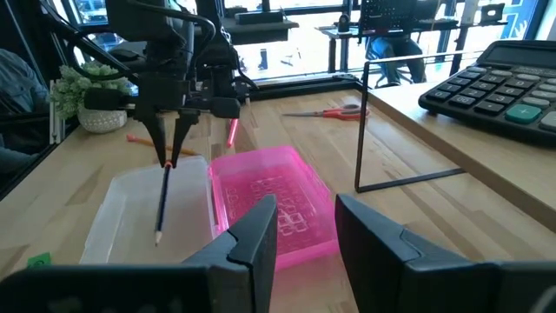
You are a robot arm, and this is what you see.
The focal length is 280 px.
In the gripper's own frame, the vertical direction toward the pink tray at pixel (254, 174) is down.
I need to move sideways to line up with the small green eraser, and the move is 29 cm to the left.
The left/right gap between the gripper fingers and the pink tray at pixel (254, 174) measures 6 cm to the left.
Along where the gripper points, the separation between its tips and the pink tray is 31 cm.
